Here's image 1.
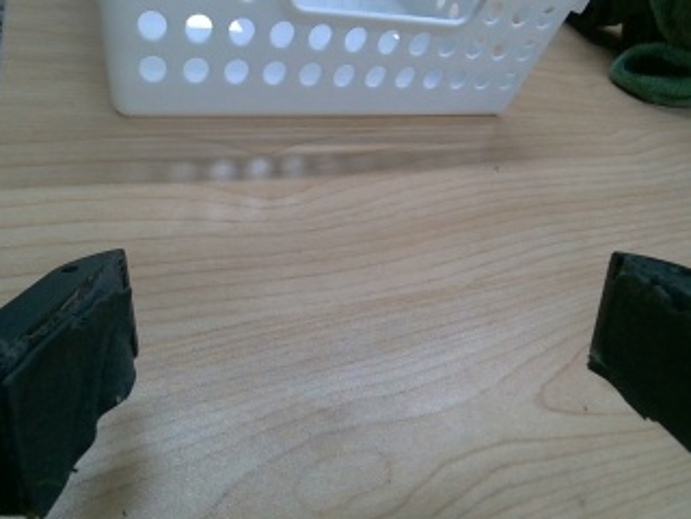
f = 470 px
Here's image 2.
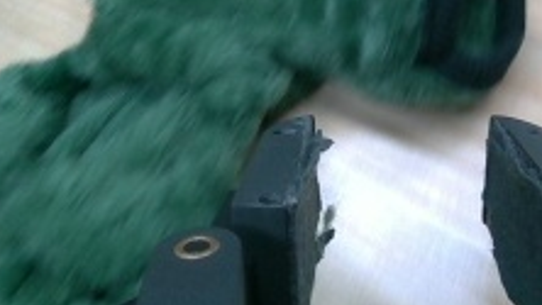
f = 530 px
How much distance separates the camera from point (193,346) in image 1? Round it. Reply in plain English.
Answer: From the look of it, point (193,346) in image 1 is 12cm from the camera.
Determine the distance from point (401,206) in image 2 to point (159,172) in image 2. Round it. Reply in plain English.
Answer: Measured point to point, point (401,206) in image 2 and point (159,172) in image 2 are 6cm apart.
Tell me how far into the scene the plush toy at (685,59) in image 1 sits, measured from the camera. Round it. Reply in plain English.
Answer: From the look of it, the plush toy at (685,59) in image 1 is 33cm from the camera.
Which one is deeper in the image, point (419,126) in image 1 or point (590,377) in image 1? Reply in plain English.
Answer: Seen from the camera, of point (590,377) in image 1 and point (419,126) in image 1 the further one is point (419,126) in image 1.
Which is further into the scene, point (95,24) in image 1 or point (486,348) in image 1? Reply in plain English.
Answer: Of the two, point (95,24) in image 1 and point (486,348) in image 1, the farther is point (95,24) in image 1.
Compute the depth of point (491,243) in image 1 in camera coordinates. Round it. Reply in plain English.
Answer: Seen from the camera, point (491,243) in image 1 lies at a depth of 18cm.
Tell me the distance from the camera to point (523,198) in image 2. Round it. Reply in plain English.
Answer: The scene depth at point (523,198) in image 2 is 8cm.
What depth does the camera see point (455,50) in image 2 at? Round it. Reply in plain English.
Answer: Point (455,50) in image 2 is at a depth of 14cm.
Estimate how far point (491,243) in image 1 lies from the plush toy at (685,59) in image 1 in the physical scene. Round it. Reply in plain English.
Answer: As the crow flies, the plush toy at (685,59) in image 1 to point (491,243) in image 1 is 26cm.
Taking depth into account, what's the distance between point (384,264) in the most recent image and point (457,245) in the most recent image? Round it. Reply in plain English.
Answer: Between point (384,264) in the most recent image and point (457,245) in the most recent image, the distance is 2cm.
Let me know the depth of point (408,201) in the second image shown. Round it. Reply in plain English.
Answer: The distance between the lens and point (408,201) in the second image shown is 14cm.
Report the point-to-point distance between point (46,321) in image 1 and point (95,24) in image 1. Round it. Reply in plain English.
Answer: The segment joining point (46,321) in image 1 and point (95,24) in image 1 has a length of 20cm.
